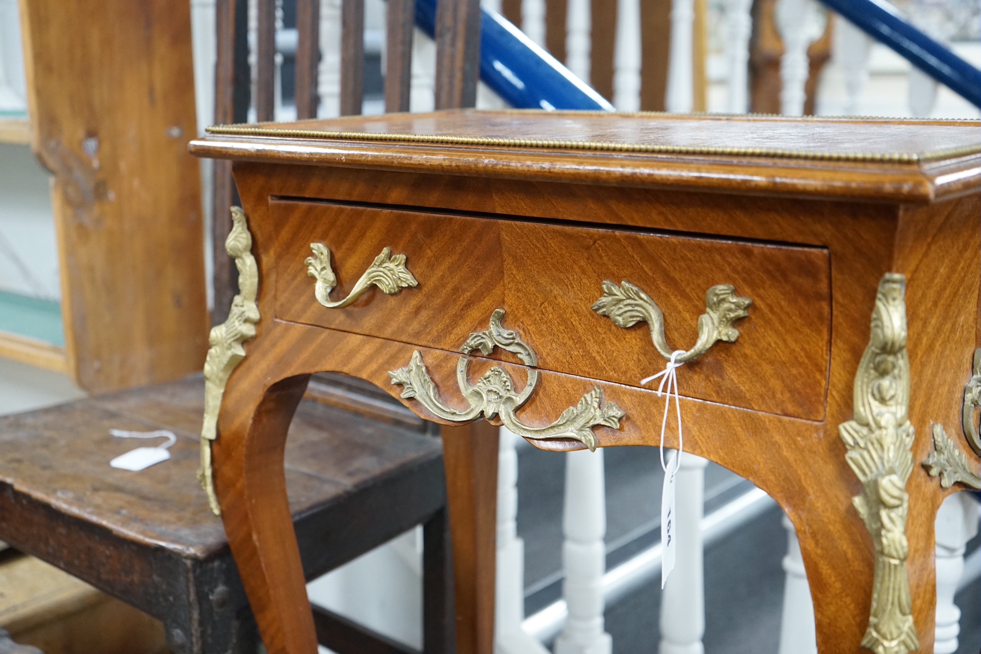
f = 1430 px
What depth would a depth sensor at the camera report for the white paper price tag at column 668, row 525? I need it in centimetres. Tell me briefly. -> Depth: 77.0 cm.
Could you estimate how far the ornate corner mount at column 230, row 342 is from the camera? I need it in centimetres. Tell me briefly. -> Maybe 93.4 cm.
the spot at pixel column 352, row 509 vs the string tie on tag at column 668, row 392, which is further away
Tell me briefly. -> The spot at pixel column 352, row 509 is the farther one.
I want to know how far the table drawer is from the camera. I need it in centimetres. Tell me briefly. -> It's roughly 77.9 cm from the lens.
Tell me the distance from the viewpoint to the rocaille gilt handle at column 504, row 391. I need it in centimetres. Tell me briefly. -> 81.1 cm.
